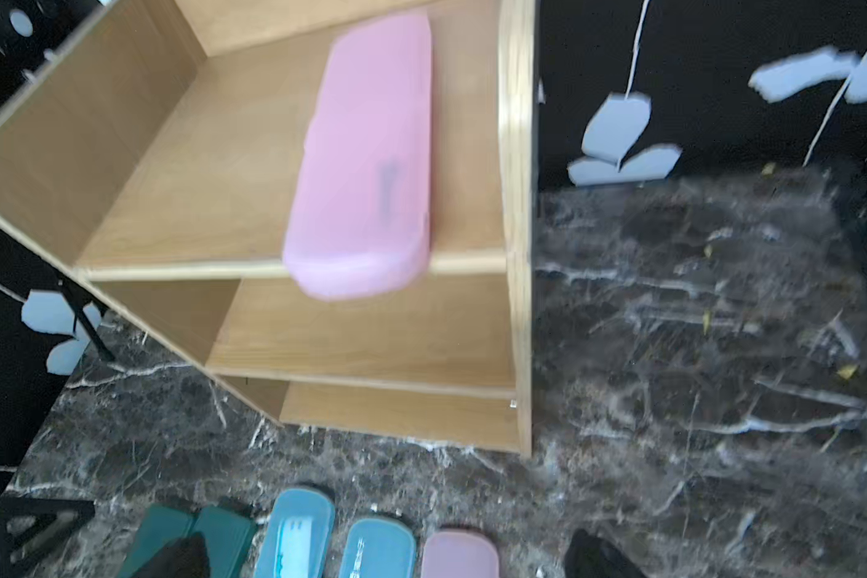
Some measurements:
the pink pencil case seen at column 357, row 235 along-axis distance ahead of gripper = 118 millimeters
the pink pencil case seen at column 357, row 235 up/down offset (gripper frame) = up 33 millimeters
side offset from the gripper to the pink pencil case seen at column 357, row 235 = left 12 millimeters
